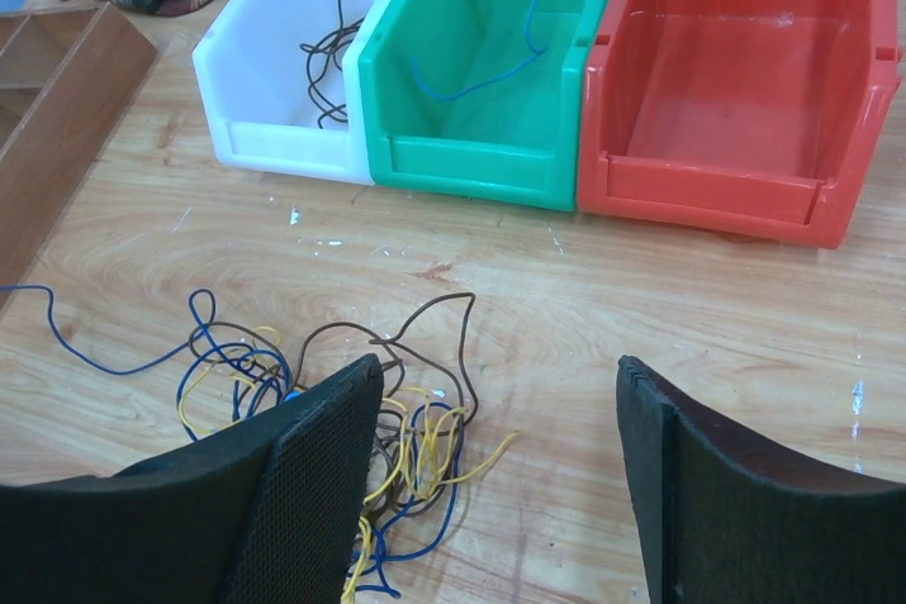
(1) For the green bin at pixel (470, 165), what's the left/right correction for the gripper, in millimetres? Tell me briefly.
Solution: Maybe 21 millimeters left.
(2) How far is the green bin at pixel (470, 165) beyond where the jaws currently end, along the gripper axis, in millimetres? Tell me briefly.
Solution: Estimated 156 millimeters.
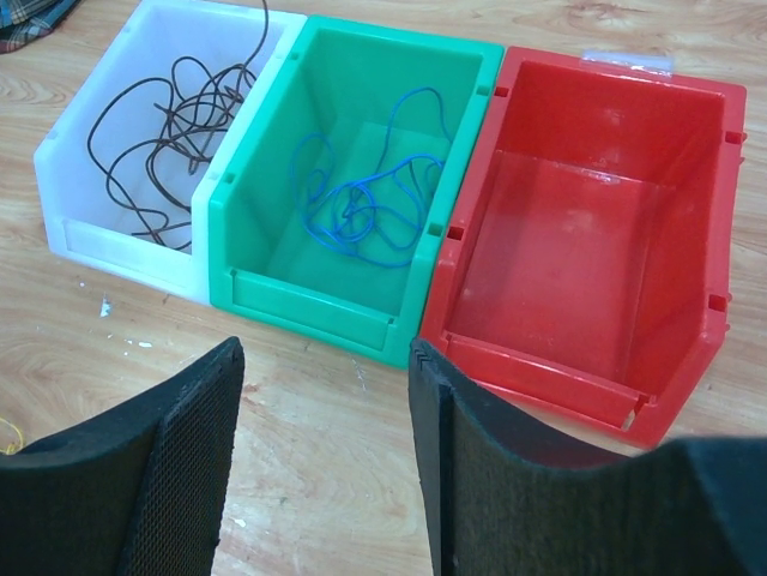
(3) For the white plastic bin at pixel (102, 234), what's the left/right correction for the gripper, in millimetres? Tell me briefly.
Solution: Maybe 144 millimeters left.
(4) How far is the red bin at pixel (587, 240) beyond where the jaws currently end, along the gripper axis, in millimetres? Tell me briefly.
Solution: Estimated 143 millimeters.
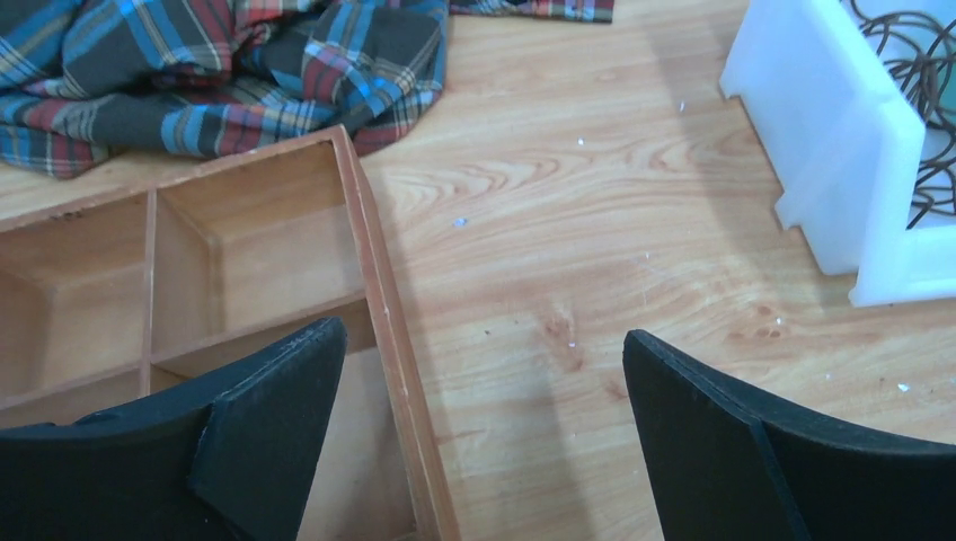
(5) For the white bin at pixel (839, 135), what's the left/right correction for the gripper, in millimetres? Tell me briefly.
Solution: Maybe 136 millimeters right.
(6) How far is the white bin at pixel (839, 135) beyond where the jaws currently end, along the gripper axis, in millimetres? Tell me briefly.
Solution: Estimated 82 millimeters.
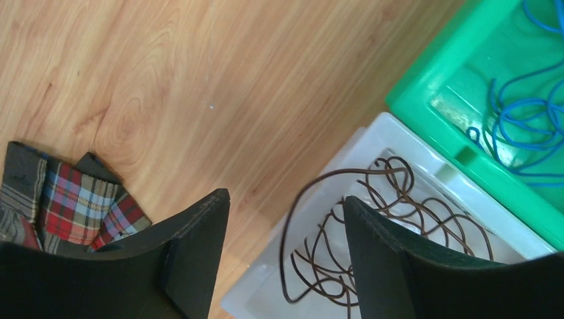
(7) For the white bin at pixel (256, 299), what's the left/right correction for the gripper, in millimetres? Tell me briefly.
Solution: Maybe 14 millimeters left.
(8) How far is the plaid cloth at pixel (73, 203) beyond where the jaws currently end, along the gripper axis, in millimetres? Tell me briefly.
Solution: Estimated 28 millimeters.
